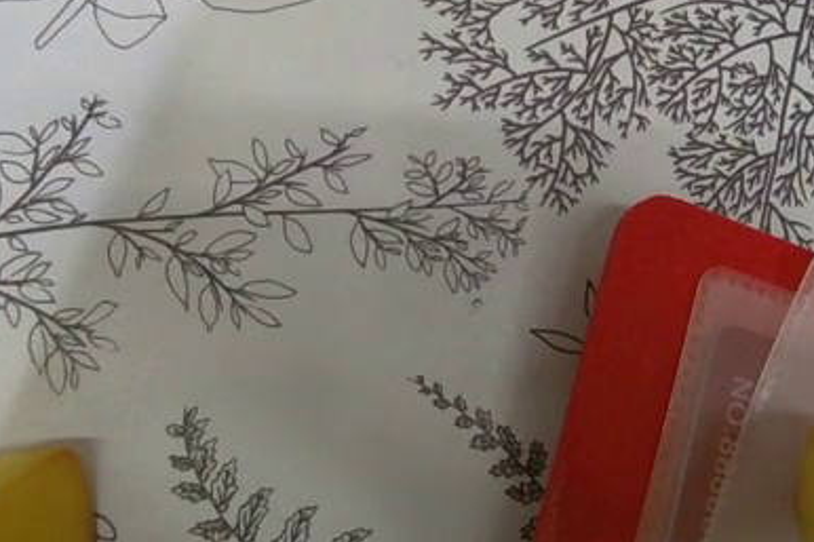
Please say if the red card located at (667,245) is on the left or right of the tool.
right
